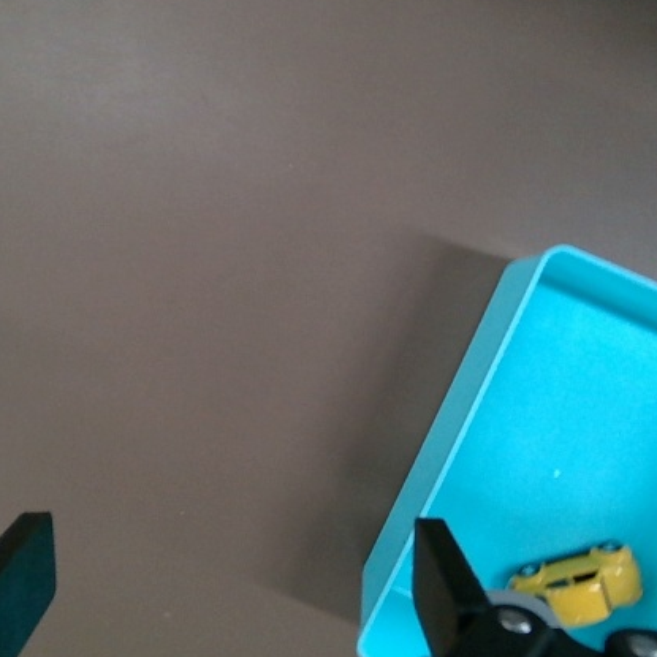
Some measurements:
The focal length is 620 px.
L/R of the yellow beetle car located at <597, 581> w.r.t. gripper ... right
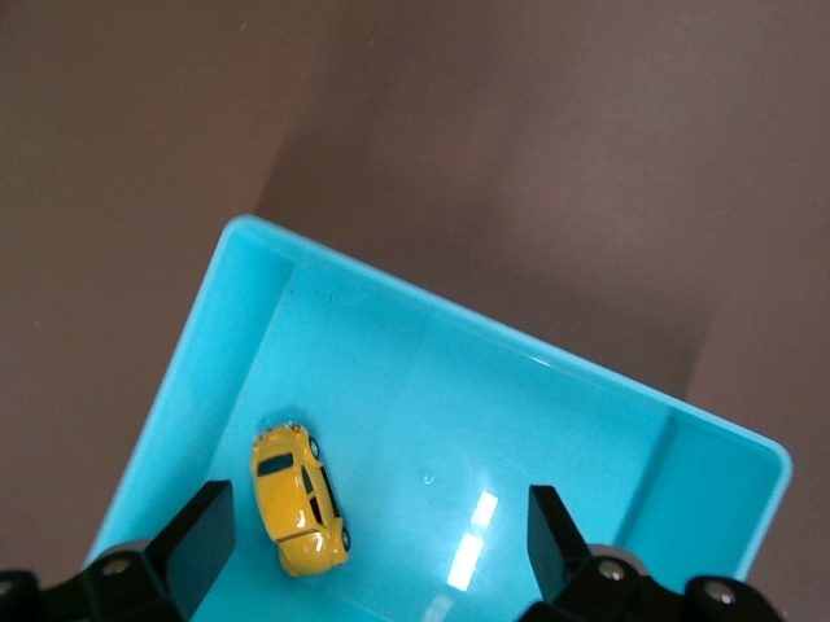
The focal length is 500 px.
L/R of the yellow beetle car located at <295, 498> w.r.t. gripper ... left
